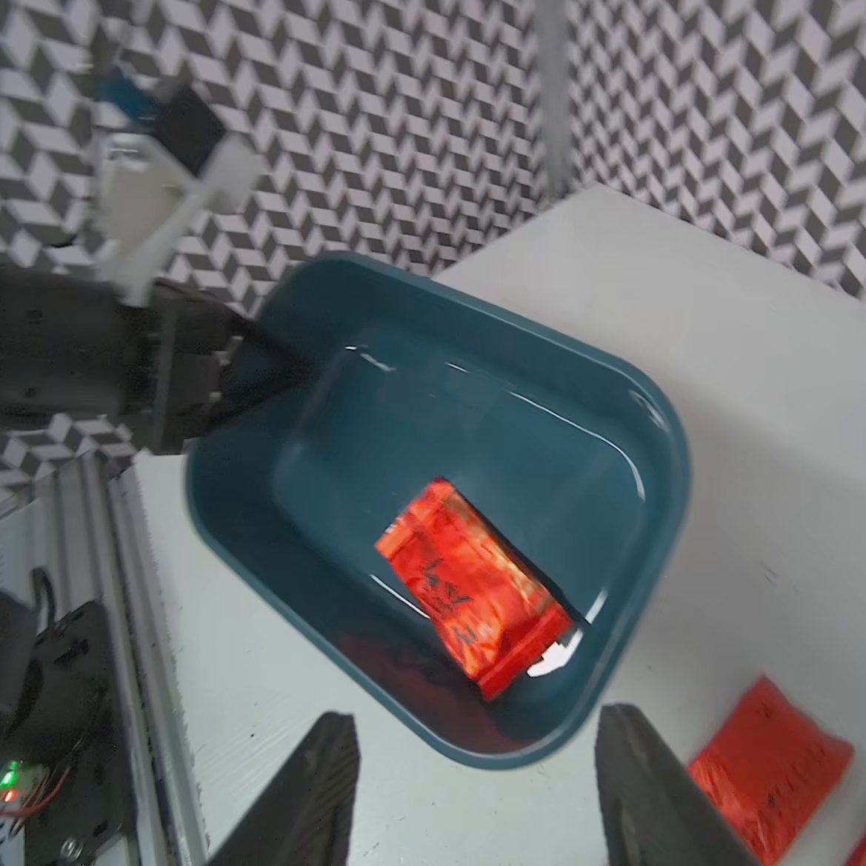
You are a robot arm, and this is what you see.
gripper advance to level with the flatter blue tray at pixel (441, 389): 0.217 meters
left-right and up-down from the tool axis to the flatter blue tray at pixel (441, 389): 0.002 meters left and 0.021 meters down
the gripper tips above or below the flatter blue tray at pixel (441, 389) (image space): below
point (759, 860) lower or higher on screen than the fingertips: lower
